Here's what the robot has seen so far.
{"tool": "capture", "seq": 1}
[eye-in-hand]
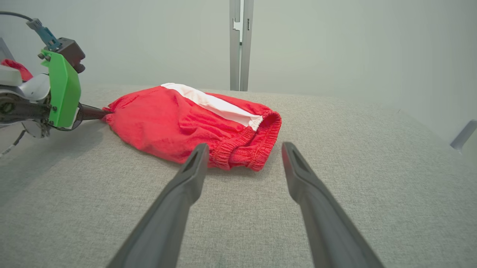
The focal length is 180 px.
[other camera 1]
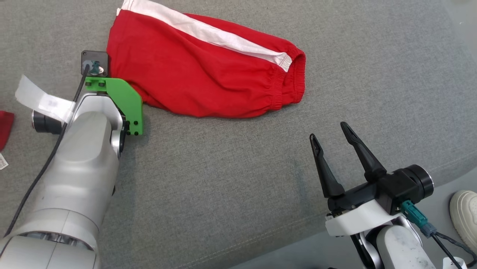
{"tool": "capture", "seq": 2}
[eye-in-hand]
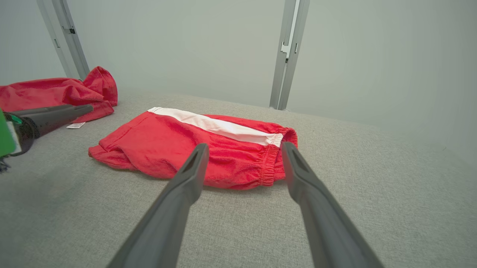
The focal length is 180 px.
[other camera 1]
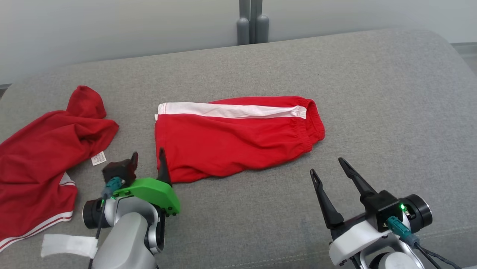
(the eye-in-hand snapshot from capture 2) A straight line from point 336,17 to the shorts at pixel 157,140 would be 68 cm long.
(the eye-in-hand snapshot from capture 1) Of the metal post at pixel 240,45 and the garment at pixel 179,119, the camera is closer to the garment.
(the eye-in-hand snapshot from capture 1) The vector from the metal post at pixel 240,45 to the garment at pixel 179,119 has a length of 53 cm.
